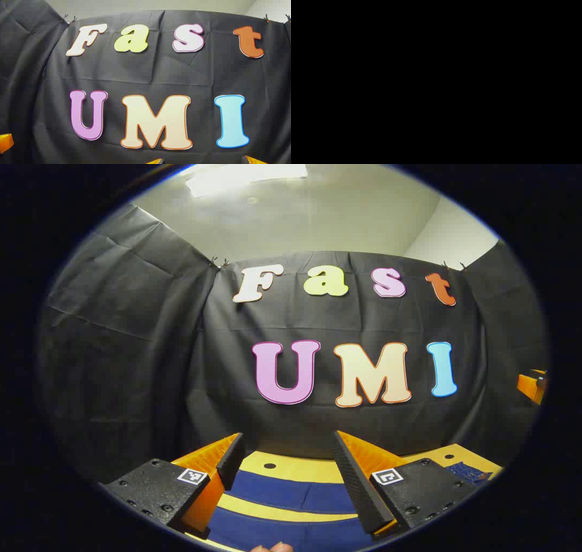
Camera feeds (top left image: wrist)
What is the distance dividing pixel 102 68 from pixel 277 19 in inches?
62.65

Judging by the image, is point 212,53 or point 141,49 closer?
point 212,53

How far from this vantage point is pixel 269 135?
541 mm

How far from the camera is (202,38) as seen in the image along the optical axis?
876 millimetres

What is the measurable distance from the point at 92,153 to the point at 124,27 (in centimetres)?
94.1

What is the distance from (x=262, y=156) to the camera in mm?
520

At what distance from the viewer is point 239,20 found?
88.1cm

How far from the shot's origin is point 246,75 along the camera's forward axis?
70.9 cm

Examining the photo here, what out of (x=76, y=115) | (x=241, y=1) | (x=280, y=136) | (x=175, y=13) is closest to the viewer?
(x=280, y=136)

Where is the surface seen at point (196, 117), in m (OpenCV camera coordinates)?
(0.241, 0.193, 0.693)

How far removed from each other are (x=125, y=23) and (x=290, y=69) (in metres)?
1.20

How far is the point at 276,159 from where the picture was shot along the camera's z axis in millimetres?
493

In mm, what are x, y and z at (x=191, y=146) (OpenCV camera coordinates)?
(196, 343, 641)

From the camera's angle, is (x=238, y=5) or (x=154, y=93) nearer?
(x=154, y=93)

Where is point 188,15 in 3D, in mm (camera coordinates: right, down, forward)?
(271, -555, 987)

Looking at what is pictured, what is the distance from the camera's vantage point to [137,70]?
2.893ft

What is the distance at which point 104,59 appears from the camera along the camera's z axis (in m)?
0.97

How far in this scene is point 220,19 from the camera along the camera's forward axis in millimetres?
912

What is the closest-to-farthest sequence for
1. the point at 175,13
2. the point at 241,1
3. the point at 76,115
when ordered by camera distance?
1. the point at 76,115
2. the point at 175,13
3. the point at 241,1

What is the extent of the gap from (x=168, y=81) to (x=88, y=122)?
1.740 ft

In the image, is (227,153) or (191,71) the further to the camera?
(191,71)

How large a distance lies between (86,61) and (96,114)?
1.361ft

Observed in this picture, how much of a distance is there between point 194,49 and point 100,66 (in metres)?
0.59
